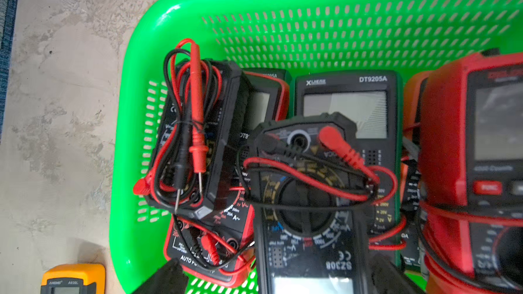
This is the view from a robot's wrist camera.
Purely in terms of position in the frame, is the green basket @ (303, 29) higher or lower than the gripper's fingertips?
Higher.

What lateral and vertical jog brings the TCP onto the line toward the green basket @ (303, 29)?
2.1 centimetres right and 10.6 centimetres up.

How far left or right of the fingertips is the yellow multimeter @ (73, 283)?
29.0 centimetres left.

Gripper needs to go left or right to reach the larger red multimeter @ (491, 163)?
Right.

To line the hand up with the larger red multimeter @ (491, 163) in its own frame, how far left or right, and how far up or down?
11.5 centimetres right and 3.8 centimetres up.

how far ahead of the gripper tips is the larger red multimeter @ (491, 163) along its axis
3.3 centimetres.

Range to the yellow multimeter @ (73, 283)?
27.8 centimetres.

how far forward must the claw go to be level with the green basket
14.4 centimetres.

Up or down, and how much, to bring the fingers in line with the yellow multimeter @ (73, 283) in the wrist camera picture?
18.4 centimetres down.

